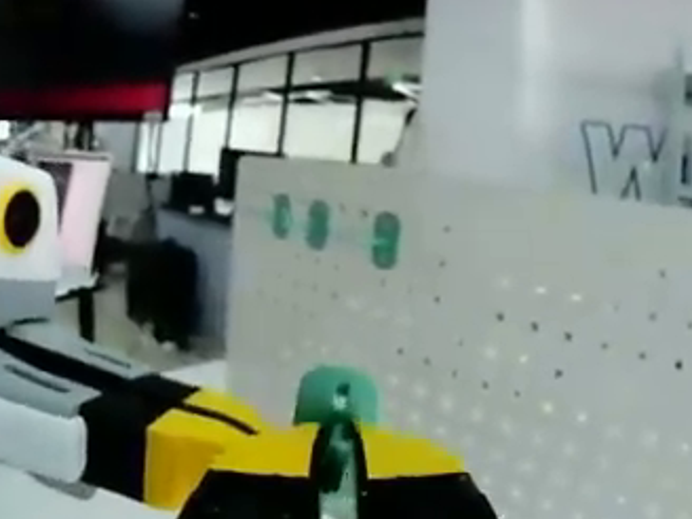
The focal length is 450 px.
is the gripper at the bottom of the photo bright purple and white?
no, it's yellow and black
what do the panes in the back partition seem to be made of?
glass, by the look of it
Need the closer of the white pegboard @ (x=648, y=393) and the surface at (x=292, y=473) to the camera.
the surface at (x=292, y=473)
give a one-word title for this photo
robotics
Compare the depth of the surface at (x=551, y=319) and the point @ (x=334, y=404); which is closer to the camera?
the point @ (x=334, y=404)
